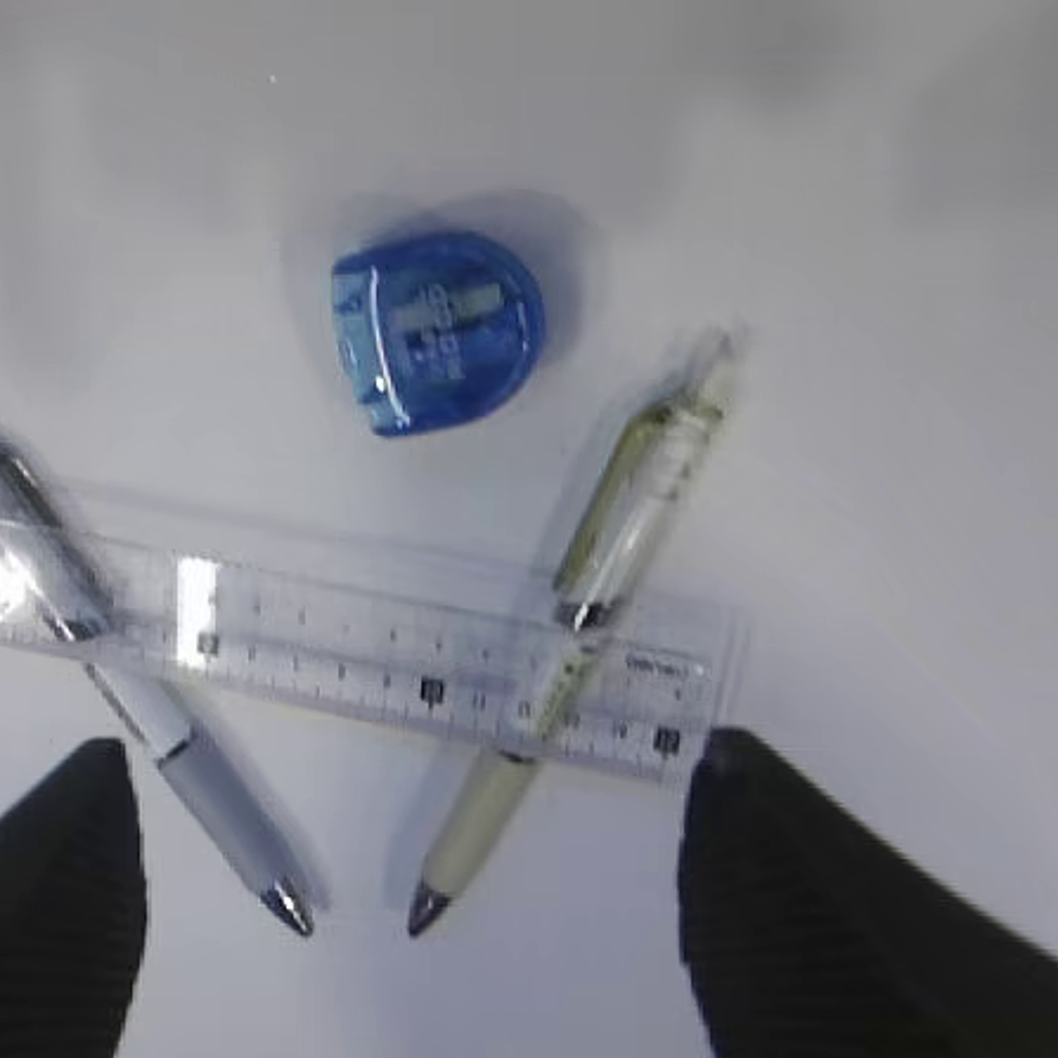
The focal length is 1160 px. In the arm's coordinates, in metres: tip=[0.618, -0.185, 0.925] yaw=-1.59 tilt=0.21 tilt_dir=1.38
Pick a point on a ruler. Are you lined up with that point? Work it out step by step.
Ruler: at (417, 663)
Spot straight below the gripper: (519, 407)
Gap right in the image ≈ -0.019 m
Gap up in the image ≈ -0.055 m
Image right, in the arm's axes = (cos(yaw), sin(yaw)) = (cos(-1.59), sin(-1.59)) = (-0.019, -1.000)
Image up, in the arm's axes = (-sin(yaw), cos(yaw)) = (1.000, -0.019)
Move = gap right · image right + gap up · image up = -0.019 · (-0.019, -1.000) + (-0.055) · (1.000, -0.019) = (-0.055, 0.020) m
Goal = tip + move = (0.618, -0.185) + (-0.055, 0.020) = (0.563, -0.165) m
Distance to move = √((-0.055)² + 0.020²) = 0.059 m
Lined up (within 0.02 m)? 0.059 ≥ 0.02, so no
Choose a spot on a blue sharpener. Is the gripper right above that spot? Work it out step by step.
Blue sharpener: at (439, 313)
Spot straight below the gripper: (519, 407)
Gap right in the image ≈ -0.014 m
Gap up in the image ≈ 0.023 m
Image right, in the arm's axes = (cos(yaw), sin(yaw)) = (cos(-1.59), sin(-1.59)) = (-0.019, -1.000)
Image up, in the arm's axes = (-sin(yaw), cos(yaw)) = (1.000, -0.019)
Move = gap right · image right + gap up · image up = -0.014 · (-0.019, -1.000) + 0.023 · (1.000, -0.019) = (0.023, 0.014) m
Goal = tip + move = (0.618, -0.185) + (0.023, 0.014) = (0.641, -0.171) m
Distance to move = √(0.023² + 0.014²) = 0.027 m
Lined up (within 0.02 m)? 0.027 ≥ 0.02, so no
